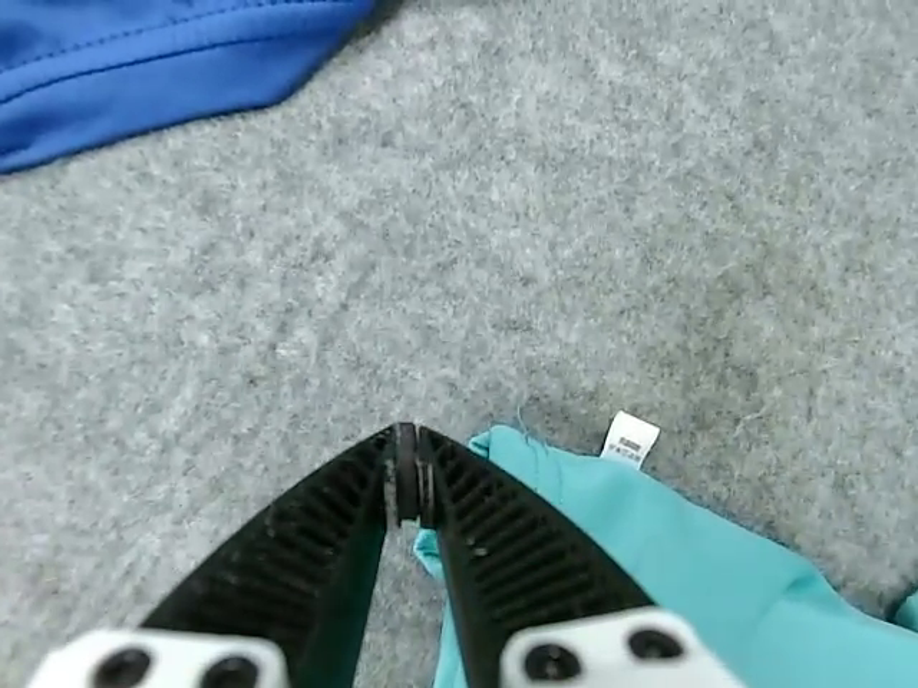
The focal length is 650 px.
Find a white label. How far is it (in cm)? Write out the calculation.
Pixel: (628, 437)
Edge pixels: (607, 432), (649, 451)
Size in pixels = sqrt((649 - 607)**2 + (451 - 432)**2) = 46 px
Physical size ~ 1.3 cm
Distance from the camera = focal length * physical size / size in pixels = 650 * 1.3 / 46 = 18.4 cm
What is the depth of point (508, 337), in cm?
18.2
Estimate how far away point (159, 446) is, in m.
0.169
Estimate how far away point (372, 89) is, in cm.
18.0
